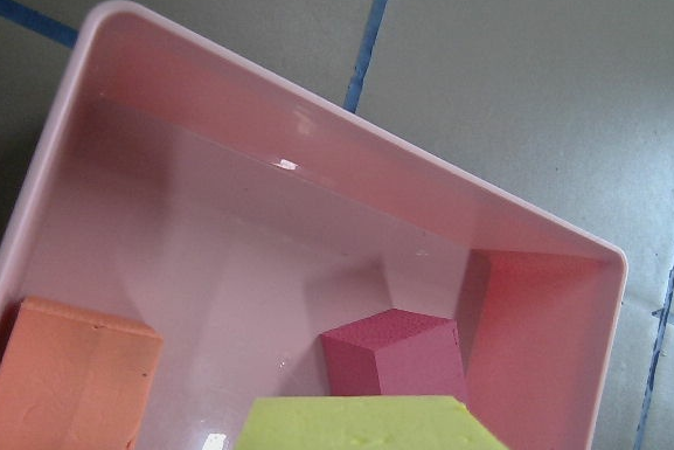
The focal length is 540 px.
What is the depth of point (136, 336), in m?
0.235
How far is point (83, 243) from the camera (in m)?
0.276
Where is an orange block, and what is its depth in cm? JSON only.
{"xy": [69, 395], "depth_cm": 22.1}
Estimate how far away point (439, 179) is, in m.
0.283
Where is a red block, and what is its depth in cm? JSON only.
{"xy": [394, 352], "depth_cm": 30.1}
